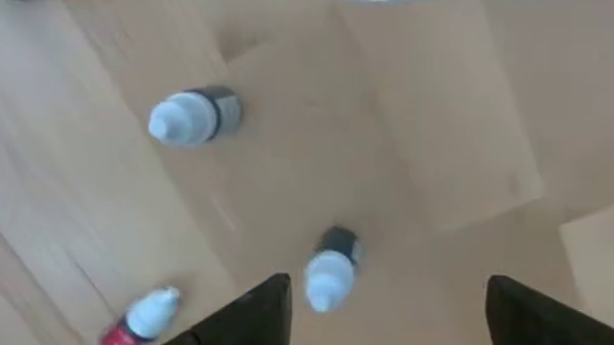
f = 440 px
Q1. If a caption for this image read 'the white cap located at [152, 310] is on the left, the small white-capped bottle located at [332, 269] is on the right', would the caption contain an error?
A1. no

Q2. If someone said the white cap located at [152, 310] is to the right of the small white-capped bottle located at [332, 269] in this photo, would they be right?
A2. no

